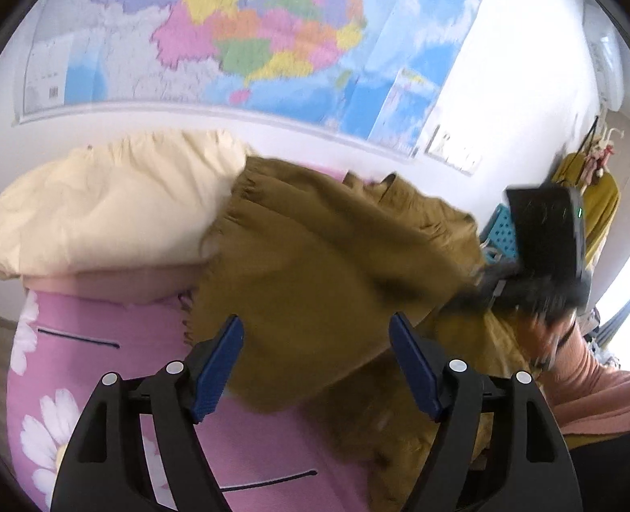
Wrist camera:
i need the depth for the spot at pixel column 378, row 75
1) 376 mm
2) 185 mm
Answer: 1
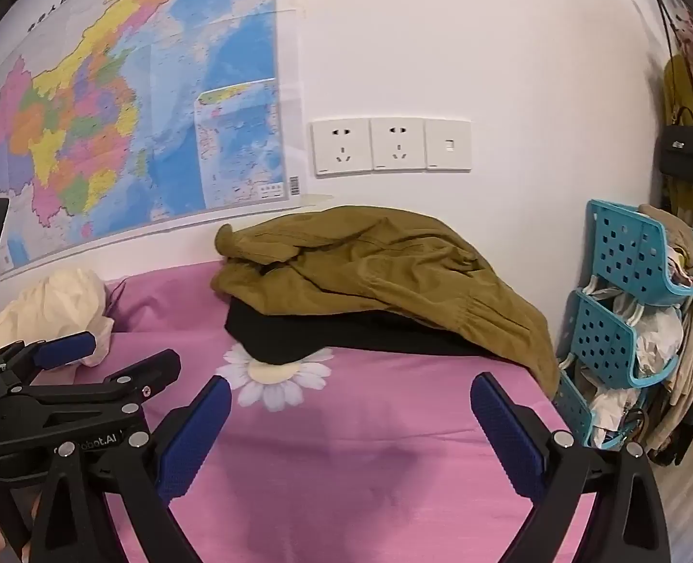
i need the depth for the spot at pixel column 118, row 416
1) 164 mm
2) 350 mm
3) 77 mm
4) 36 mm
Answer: 3
